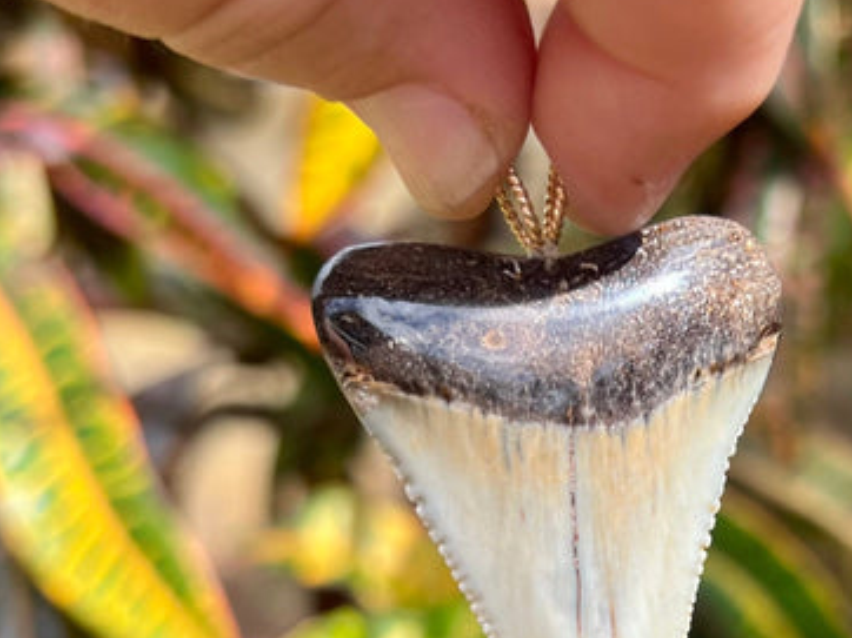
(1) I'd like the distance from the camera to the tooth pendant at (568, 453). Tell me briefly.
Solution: 16.6 cm.
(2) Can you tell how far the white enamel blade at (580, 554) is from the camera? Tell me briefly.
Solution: About 17.1 cm from the camera.
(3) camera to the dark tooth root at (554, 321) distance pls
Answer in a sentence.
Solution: It's roughly 16.5 cm from the lens.
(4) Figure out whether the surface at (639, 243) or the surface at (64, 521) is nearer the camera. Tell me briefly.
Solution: Closer: the surface at (639, 243)
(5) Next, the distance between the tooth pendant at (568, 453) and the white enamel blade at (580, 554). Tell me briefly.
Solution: 0.8 cm
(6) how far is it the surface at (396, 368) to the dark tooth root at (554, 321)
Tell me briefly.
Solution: Roughly 1.1 cm.
